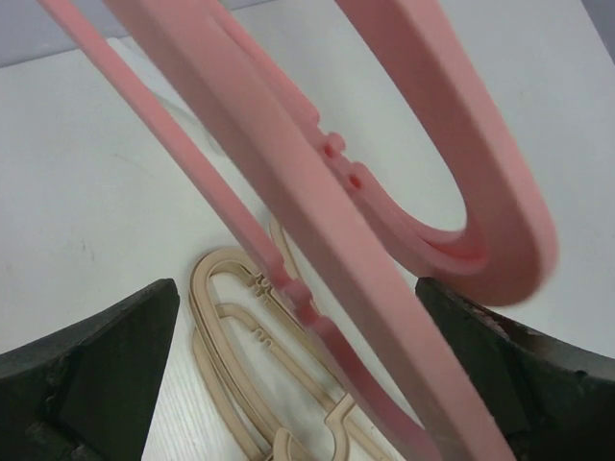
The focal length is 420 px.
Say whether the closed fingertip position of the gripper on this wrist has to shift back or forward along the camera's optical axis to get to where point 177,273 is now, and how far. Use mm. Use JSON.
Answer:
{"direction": "forward", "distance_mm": 319}

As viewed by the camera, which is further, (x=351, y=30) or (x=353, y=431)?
(x=351, y=30)

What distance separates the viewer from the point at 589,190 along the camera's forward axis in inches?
22.25

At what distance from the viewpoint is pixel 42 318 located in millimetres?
439

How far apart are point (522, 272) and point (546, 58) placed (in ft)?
2.033

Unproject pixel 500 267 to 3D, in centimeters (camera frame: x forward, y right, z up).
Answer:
(11.6, 5.3, -1.0)

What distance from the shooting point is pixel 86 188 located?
0.471 m

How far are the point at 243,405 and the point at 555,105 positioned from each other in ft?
1.877

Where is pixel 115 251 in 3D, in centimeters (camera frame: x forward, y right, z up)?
(46.3, -21.6, -2.3)

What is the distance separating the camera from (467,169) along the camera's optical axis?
0.333ft

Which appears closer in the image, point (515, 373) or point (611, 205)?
point (515, 373)

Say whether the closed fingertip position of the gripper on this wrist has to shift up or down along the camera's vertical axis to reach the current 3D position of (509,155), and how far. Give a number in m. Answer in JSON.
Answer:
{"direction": "up", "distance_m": 0.037}

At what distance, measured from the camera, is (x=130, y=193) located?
1.566 ft

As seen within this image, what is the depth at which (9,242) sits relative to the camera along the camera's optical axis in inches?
17.64

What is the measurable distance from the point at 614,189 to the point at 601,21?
28.7 cm

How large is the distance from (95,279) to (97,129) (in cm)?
17.7

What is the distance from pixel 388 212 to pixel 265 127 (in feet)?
0.270

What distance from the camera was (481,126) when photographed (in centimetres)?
9.3

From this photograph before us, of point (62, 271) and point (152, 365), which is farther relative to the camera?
point (62, 271)

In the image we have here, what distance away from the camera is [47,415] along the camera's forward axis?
0.235ft

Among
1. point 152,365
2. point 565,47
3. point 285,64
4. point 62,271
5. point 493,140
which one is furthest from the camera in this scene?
point 565,47

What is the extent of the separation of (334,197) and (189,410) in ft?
1.439

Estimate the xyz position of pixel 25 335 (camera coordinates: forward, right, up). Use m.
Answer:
(0.433, -0.301, -0.112)

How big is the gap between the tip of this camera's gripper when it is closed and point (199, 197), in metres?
0.365

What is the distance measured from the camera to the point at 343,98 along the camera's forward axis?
1.765 feet

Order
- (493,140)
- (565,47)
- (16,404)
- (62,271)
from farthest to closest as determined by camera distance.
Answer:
(565,47) > (62,271) > (493,140) > (16,404)

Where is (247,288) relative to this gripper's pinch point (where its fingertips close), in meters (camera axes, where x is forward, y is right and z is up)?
(0.326, -0.065, -0.047)
